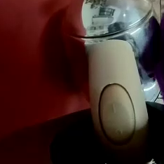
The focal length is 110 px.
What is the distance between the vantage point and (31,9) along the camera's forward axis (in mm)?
123

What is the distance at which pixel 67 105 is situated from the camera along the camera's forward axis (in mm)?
202

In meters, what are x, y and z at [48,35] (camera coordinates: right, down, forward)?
(-0.053, -0.064, 0.152)

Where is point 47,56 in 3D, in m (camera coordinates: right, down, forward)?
(-0.052, -0.035, 0.159)

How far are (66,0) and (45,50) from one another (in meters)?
0.097

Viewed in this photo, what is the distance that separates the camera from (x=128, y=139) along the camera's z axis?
7.2 cm

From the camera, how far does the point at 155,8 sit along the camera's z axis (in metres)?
0.479

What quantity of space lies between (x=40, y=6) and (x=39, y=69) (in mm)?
87

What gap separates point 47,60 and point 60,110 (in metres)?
0.084

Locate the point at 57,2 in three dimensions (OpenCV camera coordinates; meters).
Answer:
(-0.050, -0.123, 0.148)

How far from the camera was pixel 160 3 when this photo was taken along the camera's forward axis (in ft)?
1.419

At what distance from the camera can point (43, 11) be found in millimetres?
135

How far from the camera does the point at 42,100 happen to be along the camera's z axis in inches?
6.42

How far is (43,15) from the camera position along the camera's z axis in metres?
0.138

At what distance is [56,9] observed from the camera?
0.493 ft
